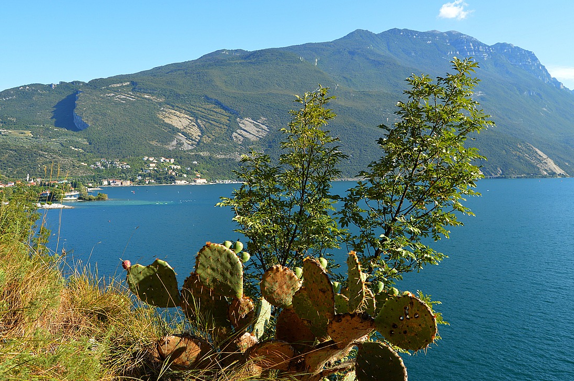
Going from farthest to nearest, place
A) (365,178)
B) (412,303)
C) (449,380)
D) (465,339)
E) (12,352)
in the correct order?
1. (465,339)
2. (449,380)
3. (365,178)
4. (412,303)
5. (12,352)

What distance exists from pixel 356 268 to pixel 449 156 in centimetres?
367

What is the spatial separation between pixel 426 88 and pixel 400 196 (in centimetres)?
158

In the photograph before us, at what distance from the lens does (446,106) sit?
583 cm

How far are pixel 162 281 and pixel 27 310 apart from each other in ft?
2.67

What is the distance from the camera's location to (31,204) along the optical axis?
12.5 ft

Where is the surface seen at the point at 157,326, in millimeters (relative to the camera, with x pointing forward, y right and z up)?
(2777, -882, -932)

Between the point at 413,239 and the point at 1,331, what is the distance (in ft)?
18.0

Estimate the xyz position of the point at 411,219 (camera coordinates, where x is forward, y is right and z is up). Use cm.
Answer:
(574, 177, -41)

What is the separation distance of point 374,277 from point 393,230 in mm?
728

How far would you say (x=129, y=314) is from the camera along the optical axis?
2.79m

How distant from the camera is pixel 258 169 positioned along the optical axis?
292 inches

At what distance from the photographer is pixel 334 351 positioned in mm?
2282

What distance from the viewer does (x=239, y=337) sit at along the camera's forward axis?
8.38ft

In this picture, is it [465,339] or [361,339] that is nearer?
[361,339]

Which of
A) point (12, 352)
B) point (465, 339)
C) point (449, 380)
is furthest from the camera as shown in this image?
point (465, 339)

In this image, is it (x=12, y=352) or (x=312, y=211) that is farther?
(x=312, y=211)

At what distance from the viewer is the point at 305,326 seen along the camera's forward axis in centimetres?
266

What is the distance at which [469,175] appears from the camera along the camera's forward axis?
5501 millimetres

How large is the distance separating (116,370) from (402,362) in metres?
1.65

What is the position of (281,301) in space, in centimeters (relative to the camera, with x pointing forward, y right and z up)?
(258, -3, -71)

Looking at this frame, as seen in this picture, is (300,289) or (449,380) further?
(449,380)

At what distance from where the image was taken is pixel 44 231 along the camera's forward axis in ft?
15.4
